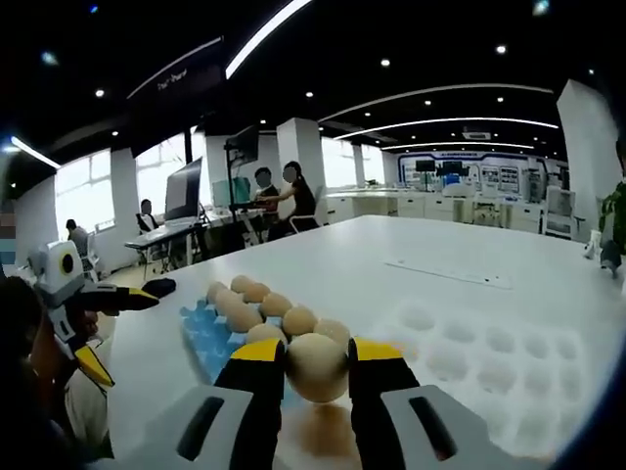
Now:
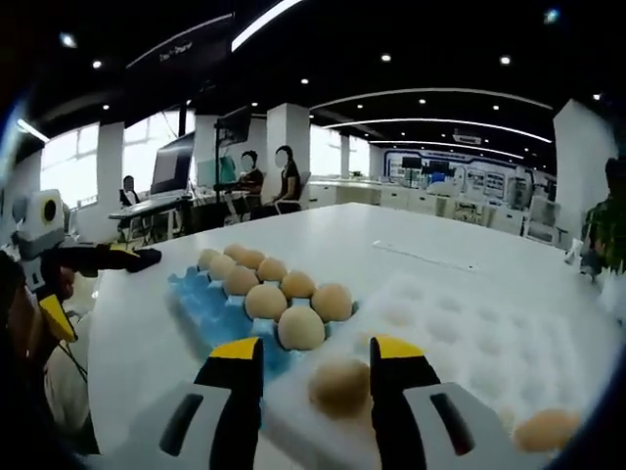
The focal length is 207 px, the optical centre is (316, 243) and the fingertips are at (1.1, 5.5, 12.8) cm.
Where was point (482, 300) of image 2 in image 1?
[495, 318]
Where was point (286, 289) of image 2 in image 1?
[286, 327]
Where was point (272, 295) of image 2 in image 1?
[272, 334]
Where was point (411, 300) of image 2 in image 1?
[419, 326]
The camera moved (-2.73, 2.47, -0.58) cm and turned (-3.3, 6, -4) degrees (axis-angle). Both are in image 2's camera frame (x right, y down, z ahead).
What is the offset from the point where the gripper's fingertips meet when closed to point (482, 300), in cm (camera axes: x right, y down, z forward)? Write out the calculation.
Match in image 1: (495, 318)
Lens distortion: too large to triangulate
Estimated depth ≈ 19.0 cm
Right of the camera ≈ 20.9 cm
Down from the camera ≈ 7.2 cm
Offset = (right, down, depth) - fingertips = (20.9, 7.2, 19.0) - (1.1, 5.5, 12.8) = (19.8, 1.7, 6.2) cm
Would closing now pinch that exact spot? no
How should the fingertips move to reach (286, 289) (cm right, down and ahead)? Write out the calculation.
Match in image 1: (286, 327)
Lens distortion: small
Corrected for the turn = (286, 327) rotated by (3.3, -6, 4) degrees = (259, 312)
Shift in x = 259 - 286 = -27 px
Pixels from centre = 259 - 316 = -57 px
Depth = (focal length · move right - pixels from centre · move ahead) / shift = (207 · (-2.73) - (-57) · (-0.58)) / (-27) = (-565.11 - 33.06) / (-27) = -598.17 / (-27) = 22.2 cm
Right of the camera ≈ -3.3 cm
Down from the camera ≈ 5.1 cm
Offset = (right, down, depth) - fingertips = (-3.3, 5.1, 22.2) - (1.1, 5.5, 12.8) = (-4.4, -0.4, 9.4) cm
Would closing now pinch that exact spot? no
